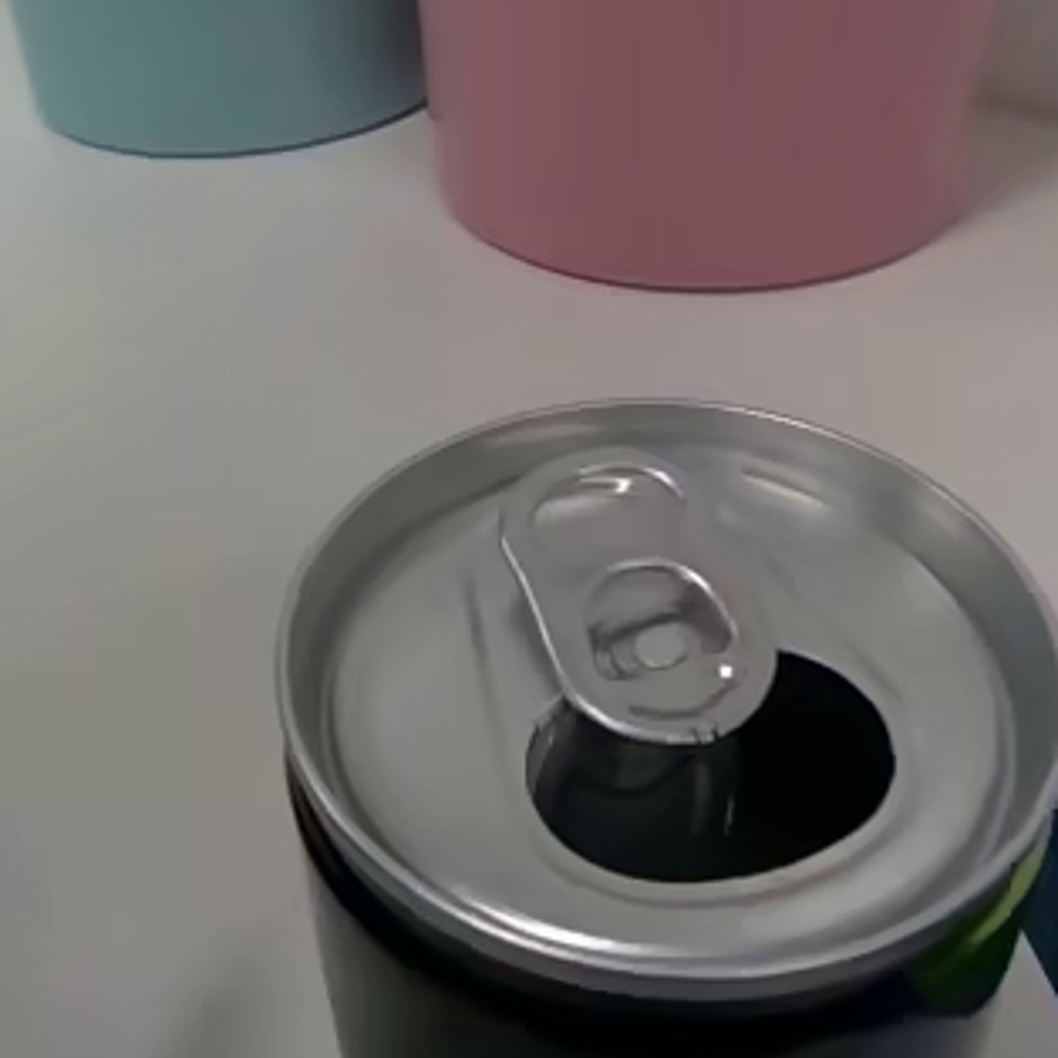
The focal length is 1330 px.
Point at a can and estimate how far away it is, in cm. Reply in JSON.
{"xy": [604, 1056], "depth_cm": 7.4}
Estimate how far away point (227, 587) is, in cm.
24.6
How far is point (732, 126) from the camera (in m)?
0.304
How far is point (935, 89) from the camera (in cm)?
31.4
